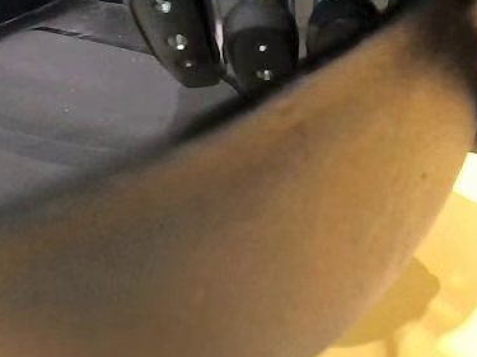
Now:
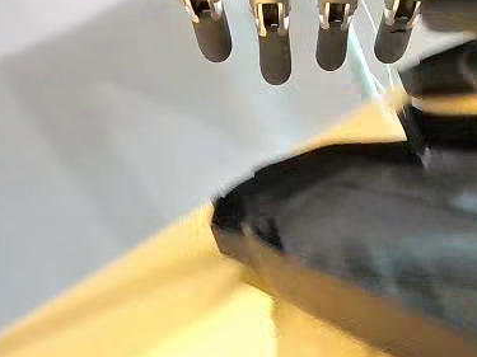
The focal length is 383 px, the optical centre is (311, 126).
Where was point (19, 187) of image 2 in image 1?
out of view
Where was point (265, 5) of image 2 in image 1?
moved
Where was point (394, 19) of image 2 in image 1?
moved
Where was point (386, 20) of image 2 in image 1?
moved
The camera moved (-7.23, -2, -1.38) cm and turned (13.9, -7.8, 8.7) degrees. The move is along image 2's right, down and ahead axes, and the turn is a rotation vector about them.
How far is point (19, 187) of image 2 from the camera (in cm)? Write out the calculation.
Same point in image 1: out of view, so can't triangulate
Depth by eye ≈ 59.3 cm
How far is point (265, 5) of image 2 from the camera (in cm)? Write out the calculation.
Same point in image 1: it moved, so can't triangulate
Depth by eye ≈ 14.3 cm
